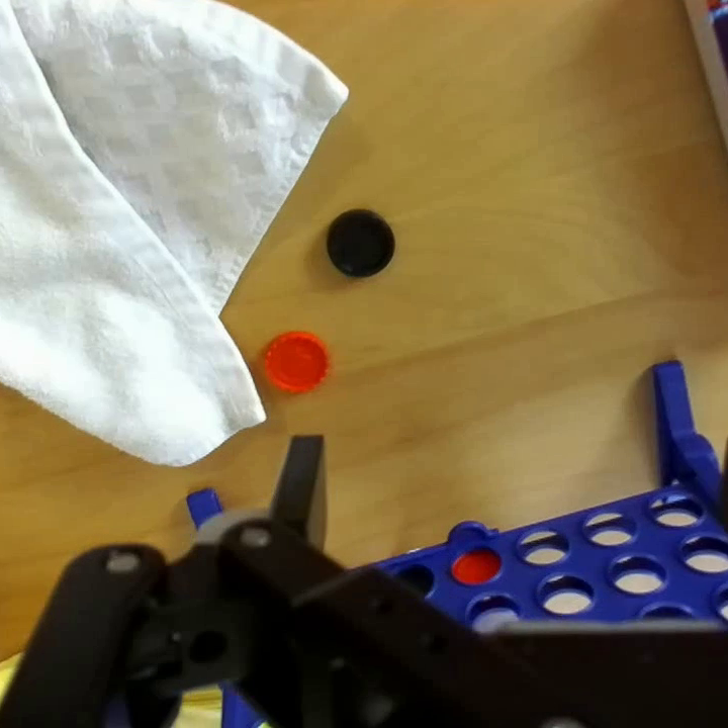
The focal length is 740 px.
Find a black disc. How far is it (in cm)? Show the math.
Location: (360, 242)
Edge pixels: (360, 208), (360, 278)
Size in the image = 278 - 208 = 70 px
Physical size ≈ 3.3 cm
Depth = focal length · physical size / size in the image = 740 · 3.3 / 70 = 34.9 cm
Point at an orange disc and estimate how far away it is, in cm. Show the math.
Location: (295, 360)
Edge pixels: (263, 362), (330, 362)
Size in the image = 330 - 263 = 67 px
Physical size ≈ 3.3 cm
Depth = focal length · physical size / size in the image = 740 · 3.3 / 67 = 36.4 cm
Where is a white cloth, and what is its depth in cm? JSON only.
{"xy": [41, 203], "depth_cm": 30.0}
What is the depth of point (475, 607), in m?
0.349
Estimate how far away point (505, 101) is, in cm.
32.5
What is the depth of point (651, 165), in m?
0.350
